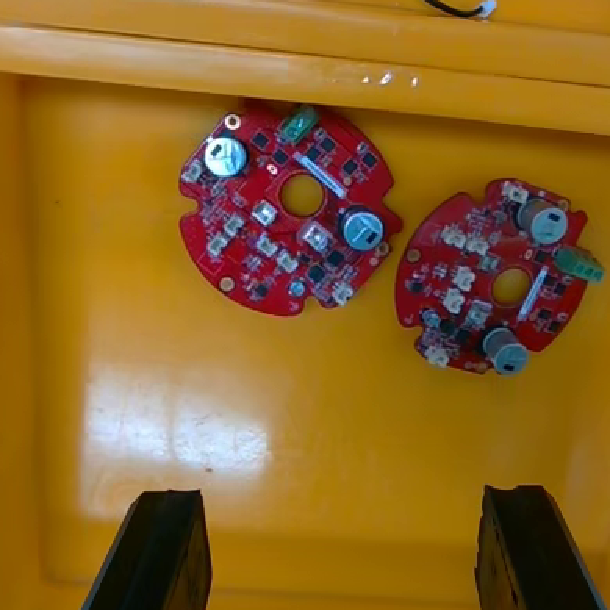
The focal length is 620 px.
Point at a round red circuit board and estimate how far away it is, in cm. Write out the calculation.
Location: (241, 230)
Edges: (206, 139), (368, 278)
Span in pixels = √((368 - 206)² + (278 - 139)²) = 213 px
Actual span ≈ 9.1 cm
Distance from the camera = focal length × actual span / span in pixels = 620 × 9.1 / 213 = 26.5 cm
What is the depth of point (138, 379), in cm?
29.4
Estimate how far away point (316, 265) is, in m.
0.27
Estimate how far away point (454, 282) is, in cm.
26.8
